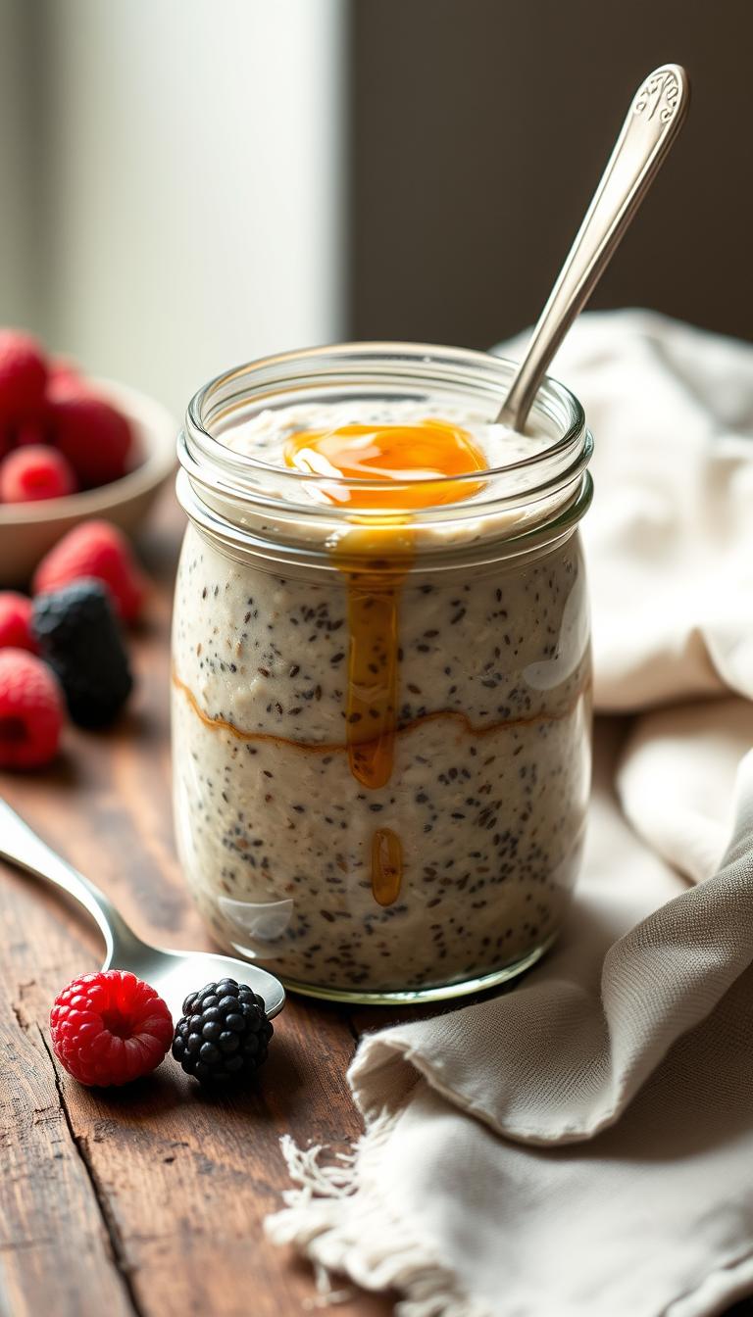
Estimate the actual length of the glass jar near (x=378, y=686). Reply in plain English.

Estimated 12.2 cm.

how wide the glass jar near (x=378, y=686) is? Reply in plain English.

Somewhere near 7.8 cm.

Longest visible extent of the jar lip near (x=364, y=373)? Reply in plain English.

Looks like 8.0 cm.

